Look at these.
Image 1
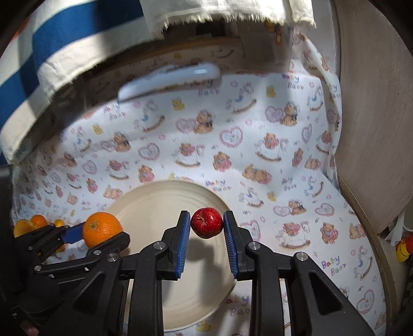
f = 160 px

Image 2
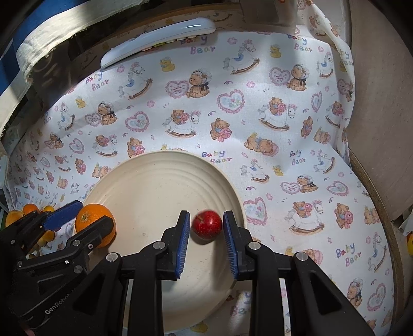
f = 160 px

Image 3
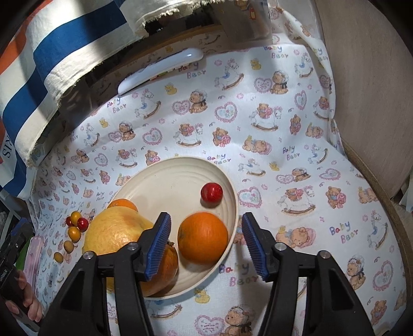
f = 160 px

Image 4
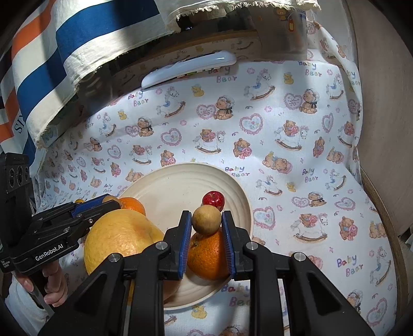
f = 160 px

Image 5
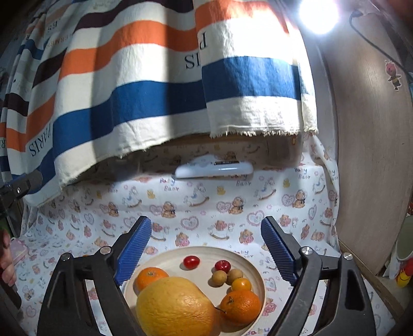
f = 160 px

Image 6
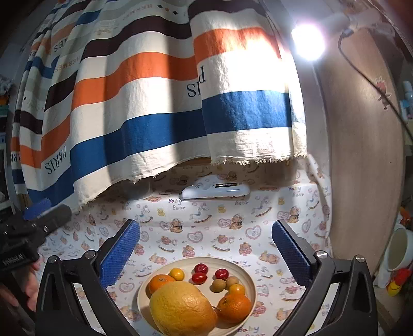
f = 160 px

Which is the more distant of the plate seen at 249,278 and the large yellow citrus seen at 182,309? The plate.
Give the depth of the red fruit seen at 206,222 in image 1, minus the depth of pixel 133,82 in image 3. -7.0 centimetres.
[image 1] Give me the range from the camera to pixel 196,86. 17.8 centimetres.
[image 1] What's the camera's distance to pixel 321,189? 22.3 centimetres.
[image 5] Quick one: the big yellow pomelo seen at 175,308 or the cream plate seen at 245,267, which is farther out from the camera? The cream plate.
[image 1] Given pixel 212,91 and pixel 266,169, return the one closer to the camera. Pixel 212,91.
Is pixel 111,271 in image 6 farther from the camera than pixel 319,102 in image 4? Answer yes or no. No.
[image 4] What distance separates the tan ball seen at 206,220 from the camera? 11.0 centimetres.
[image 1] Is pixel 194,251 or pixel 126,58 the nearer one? Pixel 194,251.
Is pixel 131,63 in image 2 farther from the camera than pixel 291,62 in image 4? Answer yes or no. No.
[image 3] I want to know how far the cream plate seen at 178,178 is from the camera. 23.1 centimetres.
